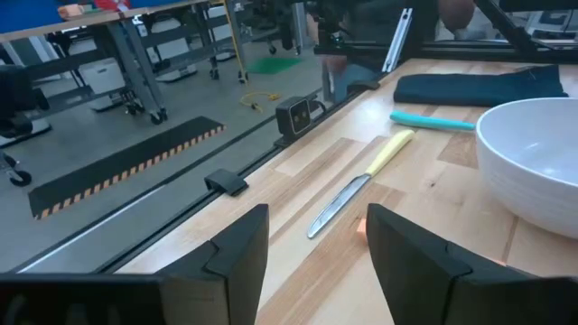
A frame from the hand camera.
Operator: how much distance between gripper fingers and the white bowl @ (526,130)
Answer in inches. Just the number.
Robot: 11.1
